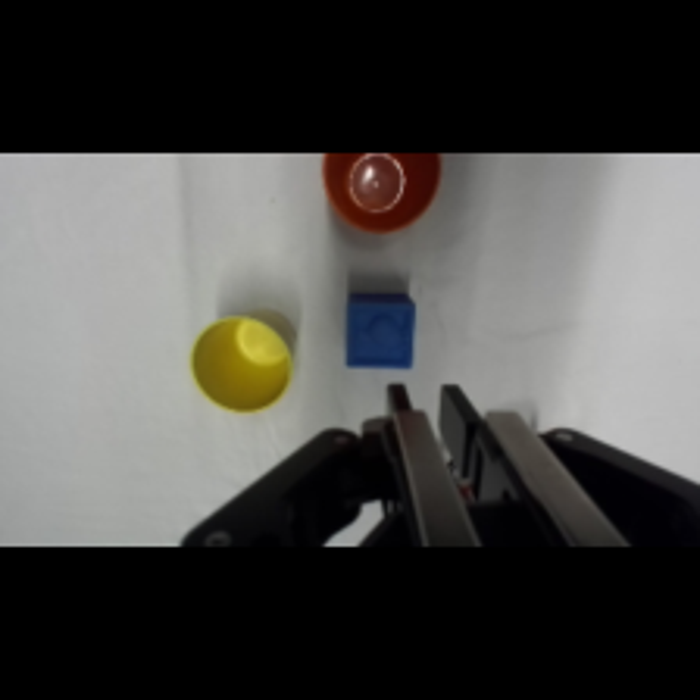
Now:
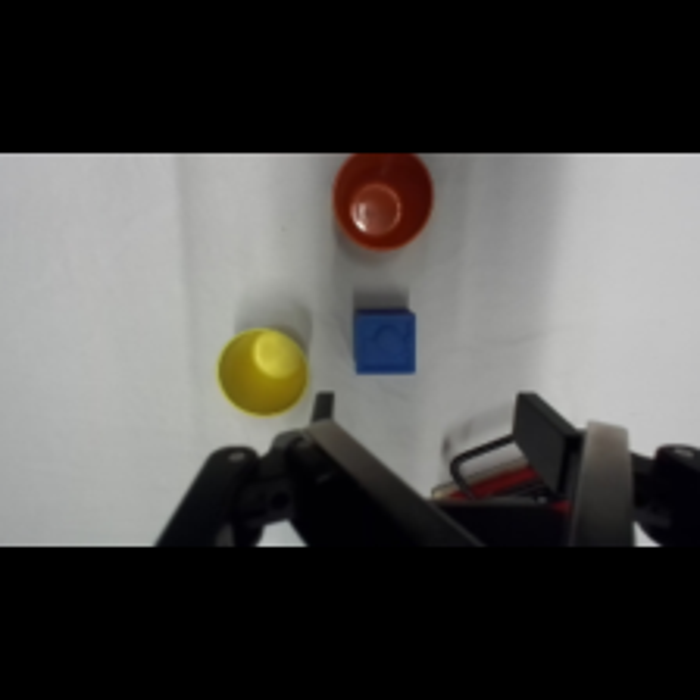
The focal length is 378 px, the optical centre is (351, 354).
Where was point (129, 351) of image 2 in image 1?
[102, 332]
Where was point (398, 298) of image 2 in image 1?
[398, 282]
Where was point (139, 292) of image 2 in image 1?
[111, 267]
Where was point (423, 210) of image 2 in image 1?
[429, 186]
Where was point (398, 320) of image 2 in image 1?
[396, 309]
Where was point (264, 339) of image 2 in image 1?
[247, 325]
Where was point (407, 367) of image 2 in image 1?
[404, 361]
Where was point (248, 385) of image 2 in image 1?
[228, 376]
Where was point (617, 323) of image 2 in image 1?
[639, 320]
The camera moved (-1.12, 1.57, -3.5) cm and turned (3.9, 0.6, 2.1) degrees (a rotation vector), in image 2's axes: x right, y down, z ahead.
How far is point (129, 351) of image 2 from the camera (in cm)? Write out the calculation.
Same point in image 1: (102, 332)
Lens distortion: small
Corrected for the turn = (102, 332) rotated by (-3.9, -0.6, -2.1) degrees = (96, 367)
Parallax in x = 96 − 129 = -33 px
Pixels from centre = 96 − 351 = -255 px
Depth = (focal length × move right − pixels from centre × move ahead) ÷ parallax = (378 × (-1.12) − (-255) × (-3.5)) ÷ (-33) = (-423.36 − 892.5) ÷ (-33) = -1315.86 ÷ (-33) = 39.9 cm
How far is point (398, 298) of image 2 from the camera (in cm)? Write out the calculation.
Same point in image 1: (398, 282)
Lens distortion: small
Corrected for the turn = (398, 282) rotated by (-3.9, -0.6, -2.1) degrees = (391, 307)
Parallax in y = 307 − 298 = 9 px, too small to triangulate
Depth ≈ 39.7 cm
